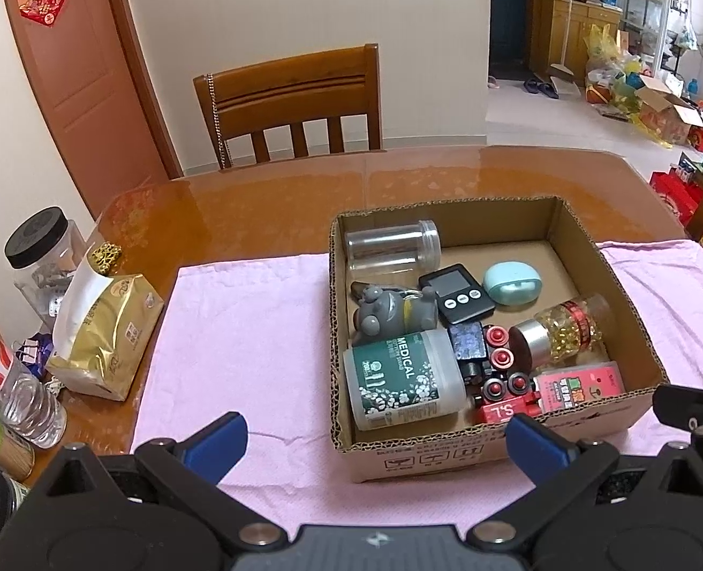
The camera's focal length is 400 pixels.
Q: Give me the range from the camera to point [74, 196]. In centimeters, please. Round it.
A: About 125 centimeters
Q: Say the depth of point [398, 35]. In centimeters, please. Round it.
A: About 172 centimeters
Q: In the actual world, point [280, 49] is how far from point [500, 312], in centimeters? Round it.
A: About 193 centimeters
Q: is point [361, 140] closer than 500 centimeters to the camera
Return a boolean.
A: True
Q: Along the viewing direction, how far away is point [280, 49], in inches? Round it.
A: About 69 inches
